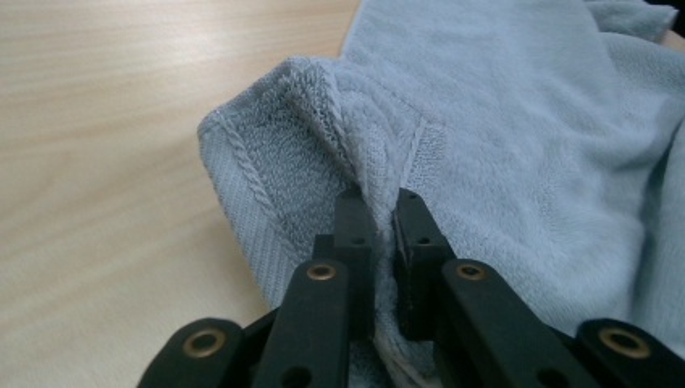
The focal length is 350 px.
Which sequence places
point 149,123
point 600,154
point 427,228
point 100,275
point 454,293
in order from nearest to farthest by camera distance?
point 454,293
point 427,228
point 100,275
point 149,123
point 600,154

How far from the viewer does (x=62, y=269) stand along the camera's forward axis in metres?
0.123

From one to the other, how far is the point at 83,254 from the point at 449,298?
13.0cm

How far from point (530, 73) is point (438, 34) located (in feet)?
0.262

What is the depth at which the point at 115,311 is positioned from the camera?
0.394 ft

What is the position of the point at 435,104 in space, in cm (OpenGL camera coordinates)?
(6.0, 5.9, -22.8)

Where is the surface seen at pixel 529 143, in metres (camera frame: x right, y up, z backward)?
(0.122, 0.034, -0.228)

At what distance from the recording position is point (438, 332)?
0.077 m

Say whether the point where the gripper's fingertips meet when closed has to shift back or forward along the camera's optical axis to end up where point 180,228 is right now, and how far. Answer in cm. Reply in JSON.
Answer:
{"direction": "forward", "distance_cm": 2.9}

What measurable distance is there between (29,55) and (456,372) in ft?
0.733

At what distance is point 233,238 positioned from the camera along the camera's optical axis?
147 mm

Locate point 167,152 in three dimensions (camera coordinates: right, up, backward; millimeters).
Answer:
(-80, 19, -160)

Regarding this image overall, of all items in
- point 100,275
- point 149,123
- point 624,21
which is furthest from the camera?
point 624,21

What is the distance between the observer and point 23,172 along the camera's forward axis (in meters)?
0.137

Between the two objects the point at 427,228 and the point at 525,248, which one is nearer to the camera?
the point at 427,228

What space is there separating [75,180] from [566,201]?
0.252 m

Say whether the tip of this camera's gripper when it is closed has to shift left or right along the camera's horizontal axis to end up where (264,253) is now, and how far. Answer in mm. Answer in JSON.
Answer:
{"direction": "left", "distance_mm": 36}

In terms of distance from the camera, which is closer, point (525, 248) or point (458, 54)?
point (525, 248)

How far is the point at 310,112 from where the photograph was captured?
0.412ft

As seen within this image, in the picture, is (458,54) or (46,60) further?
(458,54)

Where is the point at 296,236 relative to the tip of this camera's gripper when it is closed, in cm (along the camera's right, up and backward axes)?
(-2.6, -0.7, -0.9)

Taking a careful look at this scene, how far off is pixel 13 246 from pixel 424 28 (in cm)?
27.6

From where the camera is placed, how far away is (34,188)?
135 mm

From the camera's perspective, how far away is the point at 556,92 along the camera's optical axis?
269 millimetres

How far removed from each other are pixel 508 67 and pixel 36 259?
1.013 feet

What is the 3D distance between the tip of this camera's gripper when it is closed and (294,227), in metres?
0.029

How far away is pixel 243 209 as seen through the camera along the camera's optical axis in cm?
12.6
